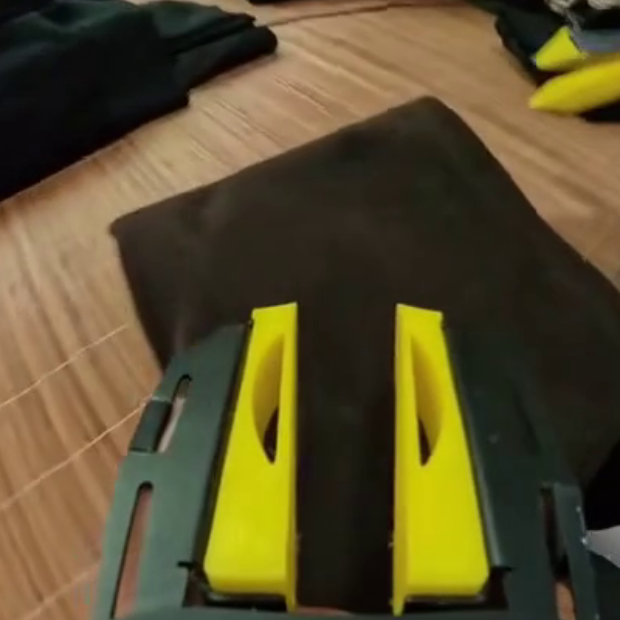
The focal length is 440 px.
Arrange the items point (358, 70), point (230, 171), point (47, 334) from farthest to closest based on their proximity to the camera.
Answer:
point (358, 70) > point (230, 171) > point (47, 334)

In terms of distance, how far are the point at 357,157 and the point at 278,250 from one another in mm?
106

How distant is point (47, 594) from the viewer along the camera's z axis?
204mm

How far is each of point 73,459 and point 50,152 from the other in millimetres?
354

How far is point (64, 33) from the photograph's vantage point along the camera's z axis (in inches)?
17.38

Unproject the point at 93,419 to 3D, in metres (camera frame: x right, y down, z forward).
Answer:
(-0.150, 0.074, 0.278)

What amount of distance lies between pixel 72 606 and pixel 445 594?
253 millimetres

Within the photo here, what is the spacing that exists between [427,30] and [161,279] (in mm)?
852

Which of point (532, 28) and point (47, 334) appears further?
point (532, 28)

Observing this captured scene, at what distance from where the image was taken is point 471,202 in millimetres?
300

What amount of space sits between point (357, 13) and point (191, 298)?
0.880m

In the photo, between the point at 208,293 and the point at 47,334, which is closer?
the point at 208,293

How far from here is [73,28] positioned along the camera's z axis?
1.479ft

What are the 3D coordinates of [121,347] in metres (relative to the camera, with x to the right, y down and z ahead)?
(-0.142, 0.028, 0.314)

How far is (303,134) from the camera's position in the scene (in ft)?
1.625

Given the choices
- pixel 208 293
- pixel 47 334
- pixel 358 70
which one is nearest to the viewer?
pixel 208 293

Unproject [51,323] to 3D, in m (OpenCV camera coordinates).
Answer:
(-0.211, 0.009, 0.325)

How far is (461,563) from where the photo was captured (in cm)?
6.1

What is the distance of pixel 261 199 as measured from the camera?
28.8 centimetres

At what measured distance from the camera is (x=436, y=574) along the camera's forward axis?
0.060 metres

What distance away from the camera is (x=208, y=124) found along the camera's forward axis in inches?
19.85

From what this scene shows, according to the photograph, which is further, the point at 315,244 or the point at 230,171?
the point at 230,171

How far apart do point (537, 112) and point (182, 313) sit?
0.632m
